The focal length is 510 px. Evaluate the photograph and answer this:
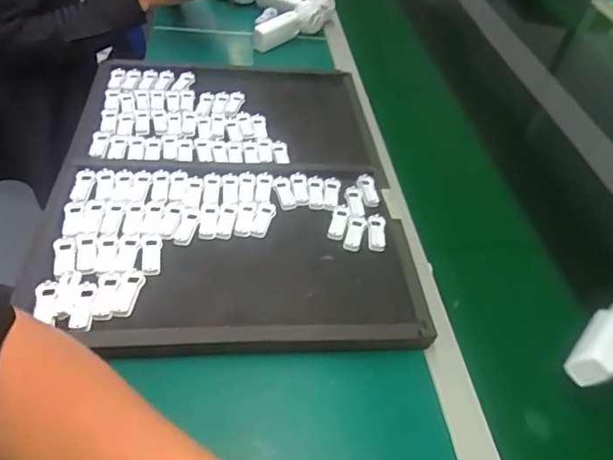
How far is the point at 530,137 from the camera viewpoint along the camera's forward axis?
113.8cm

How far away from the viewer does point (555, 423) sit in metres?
0.571

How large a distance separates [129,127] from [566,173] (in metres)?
0.915

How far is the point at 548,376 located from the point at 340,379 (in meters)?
0.244

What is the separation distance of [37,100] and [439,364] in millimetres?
822

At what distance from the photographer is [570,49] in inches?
62.15

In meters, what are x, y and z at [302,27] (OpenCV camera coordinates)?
(-0.007, -0.407, 1.018)

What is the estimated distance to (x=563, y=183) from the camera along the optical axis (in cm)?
112.8

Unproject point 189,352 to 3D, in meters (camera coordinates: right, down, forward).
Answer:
(-0.115, 0.121, 0.503)

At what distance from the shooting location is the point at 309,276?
585 millimetres

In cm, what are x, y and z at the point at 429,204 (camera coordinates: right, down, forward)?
(30.8, -6.3, 126.0)

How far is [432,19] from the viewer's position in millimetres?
1055

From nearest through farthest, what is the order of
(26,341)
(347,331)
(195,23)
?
(26,341) < (347,331) < (195,23)

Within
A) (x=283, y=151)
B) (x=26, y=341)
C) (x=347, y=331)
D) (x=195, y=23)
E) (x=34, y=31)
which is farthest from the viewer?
(x=195, y=23)

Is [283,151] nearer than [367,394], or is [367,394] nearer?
[367,394]

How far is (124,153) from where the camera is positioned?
0.706m

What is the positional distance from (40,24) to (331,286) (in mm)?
664

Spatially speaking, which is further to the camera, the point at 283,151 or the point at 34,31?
the point at 34,31

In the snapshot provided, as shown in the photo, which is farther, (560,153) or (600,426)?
(560,153)

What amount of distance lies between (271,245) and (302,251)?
0.128 feet

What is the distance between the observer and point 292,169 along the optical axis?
70.0cm

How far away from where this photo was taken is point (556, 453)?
1.854 ft

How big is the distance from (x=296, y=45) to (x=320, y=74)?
7.88 inches
